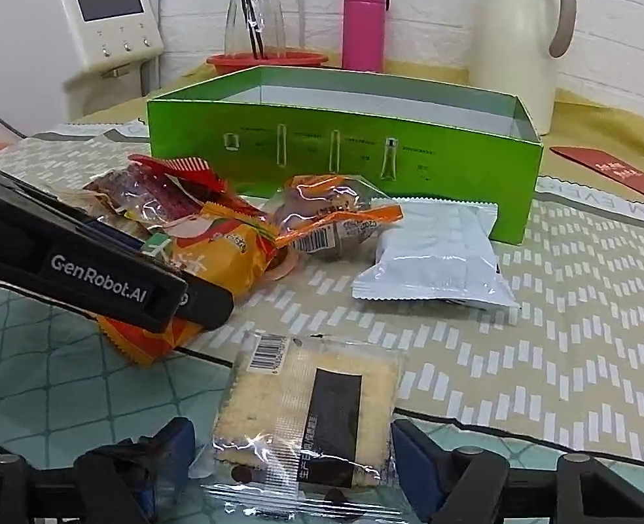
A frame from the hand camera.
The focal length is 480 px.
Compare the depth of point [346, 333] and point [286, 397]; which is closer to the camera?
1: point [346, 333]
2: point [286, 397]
2
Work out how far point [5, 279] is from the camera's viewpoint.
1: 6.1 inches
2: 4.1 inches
2
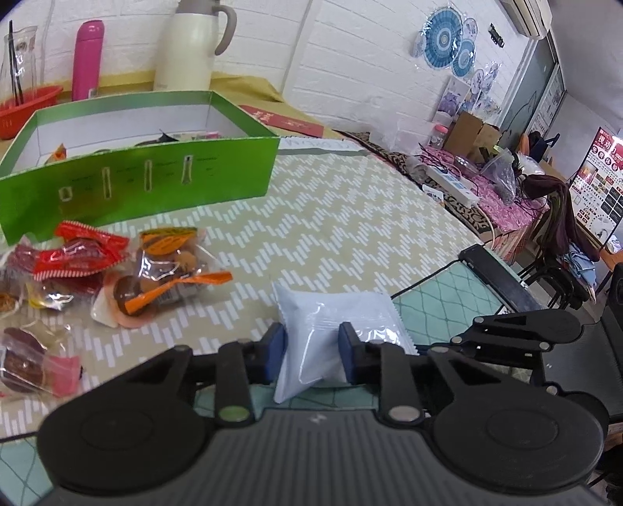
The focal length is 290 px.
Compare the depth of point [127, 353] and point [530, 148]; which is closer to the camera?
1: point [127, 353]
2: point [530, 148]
1
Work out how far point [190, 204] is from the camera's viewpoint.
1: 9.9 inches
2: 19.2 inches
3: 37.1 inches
1
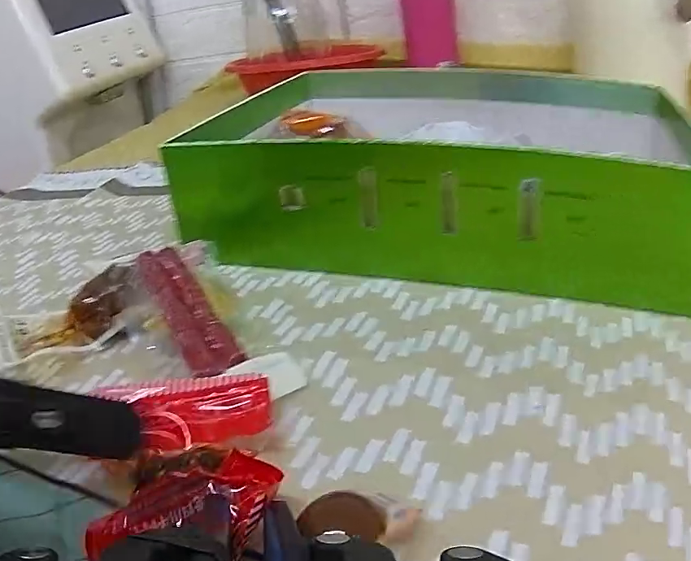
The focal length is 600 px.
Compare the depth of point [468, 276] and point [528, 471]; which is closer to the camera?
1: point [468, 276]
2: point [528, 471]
2
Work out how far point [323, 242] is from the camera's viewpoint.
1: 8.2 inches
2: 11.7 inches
2
